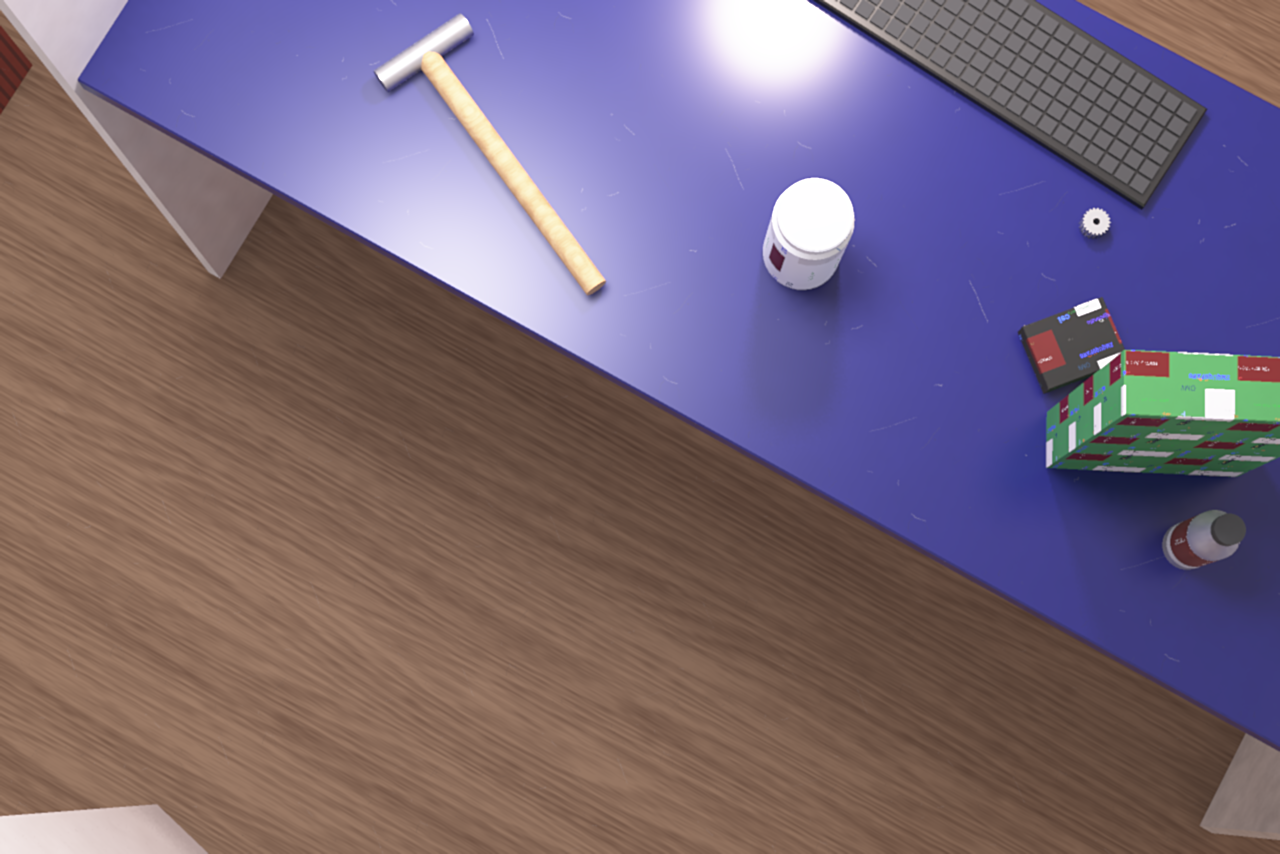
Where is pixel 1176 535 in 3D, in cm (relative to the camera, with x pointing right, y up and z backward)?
(53.5, -10.8, -195.6)

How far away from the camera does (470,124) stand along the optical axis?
2.043 m

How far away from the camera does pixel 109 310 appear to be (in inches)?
112.53

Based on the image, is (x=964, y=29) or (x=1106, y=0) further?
(x=1106, y=0)

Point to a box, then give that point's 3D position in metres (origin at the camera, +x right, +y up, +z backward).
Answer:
(1071,344), at (0.442, 0.085, -2.011)

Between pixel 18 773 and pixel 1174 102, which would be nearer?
pixel 1174 102

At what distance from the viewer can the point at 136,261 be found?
287.2 cm

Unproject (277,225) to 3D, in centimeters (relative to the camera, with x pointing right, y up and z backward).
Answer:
(-53.3, 29.6, -288.5)

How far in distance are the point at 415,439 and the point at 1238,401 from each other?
1403 millimetres

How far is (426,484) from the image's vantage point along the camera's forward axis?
282.3 centimetres

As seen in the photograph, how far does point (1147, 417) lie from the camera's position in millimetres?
1722

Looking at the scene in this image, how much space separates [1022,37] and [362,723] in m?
1.338

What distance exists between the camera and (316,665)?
9.106 feet

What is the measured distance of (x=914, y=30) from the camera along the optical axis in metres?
2.080

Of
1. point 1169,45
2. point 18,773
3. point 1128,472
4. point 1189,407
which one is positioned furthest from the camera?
point 1169,45

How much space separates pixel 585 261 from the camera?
2019 mm

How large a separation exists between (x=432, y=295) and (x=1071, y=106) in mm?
1114

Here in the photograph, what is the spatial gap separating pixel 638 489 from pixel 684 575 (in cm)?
14.0
